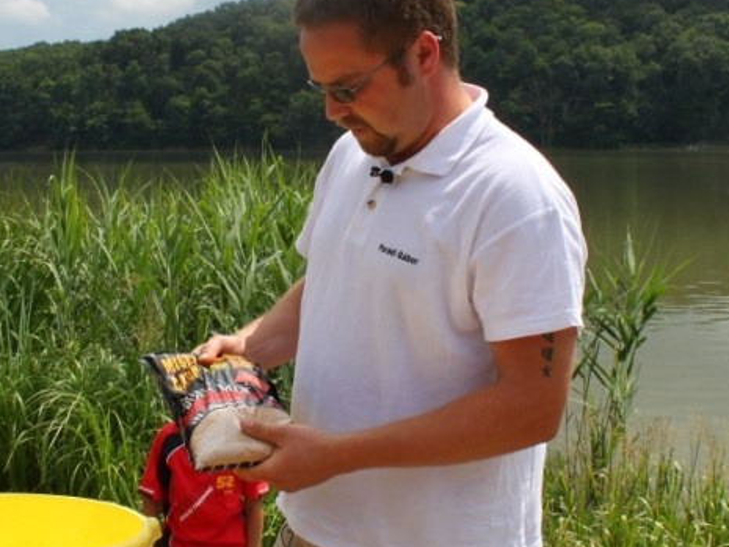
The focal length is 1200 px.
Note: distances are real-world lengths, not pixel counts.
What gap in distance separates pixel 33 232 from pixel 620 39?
52.5 m

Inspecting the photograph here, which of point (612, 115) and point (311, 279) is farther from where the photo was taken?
point (612, 115)

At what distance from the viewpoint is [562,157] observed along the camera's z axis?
51.8 m

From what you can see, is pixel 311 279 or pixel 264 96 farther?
pixel 264 96

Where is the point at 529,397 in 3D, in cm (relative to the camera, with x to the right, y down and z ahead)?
(26, 19, 190)

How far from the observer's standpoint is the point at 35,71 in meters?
28.7

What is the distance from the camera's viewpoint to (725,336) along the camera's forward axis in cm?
1397

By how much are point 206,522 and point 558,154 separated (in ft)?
168

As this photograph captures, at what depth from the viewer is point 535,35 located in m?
47.2

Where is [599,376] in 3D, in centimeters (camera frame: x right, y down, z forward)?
(115, 51, 598)

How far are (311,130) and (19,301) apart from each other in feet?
26.3

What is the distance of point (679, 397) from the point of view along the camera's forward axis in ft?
35.9

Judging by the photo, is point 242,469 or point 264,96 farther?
point 264,96

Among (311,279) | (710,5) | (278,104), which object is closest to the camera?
(311,279)

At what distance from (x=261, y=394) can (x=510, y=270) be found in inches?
19.4

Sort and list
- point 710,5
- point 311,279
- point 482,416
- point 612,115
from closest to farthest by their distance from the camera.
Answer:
point 482,416, point 311,279, point 612,115, point 710,5

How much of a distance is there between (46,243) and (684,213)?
77.6 ft

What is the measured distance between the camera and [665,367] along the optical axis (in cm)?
1218

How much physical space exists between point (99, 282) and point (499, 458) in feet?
16.5

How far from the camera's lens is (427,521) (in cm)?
206

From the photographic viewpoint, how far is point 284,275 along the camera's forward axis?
6202mm

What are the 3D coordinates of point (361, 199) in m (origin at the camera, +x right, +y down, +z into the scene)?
(-0.01, -0.13, 2.19)

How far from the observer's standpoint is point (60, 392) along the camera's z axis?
592 centimetres
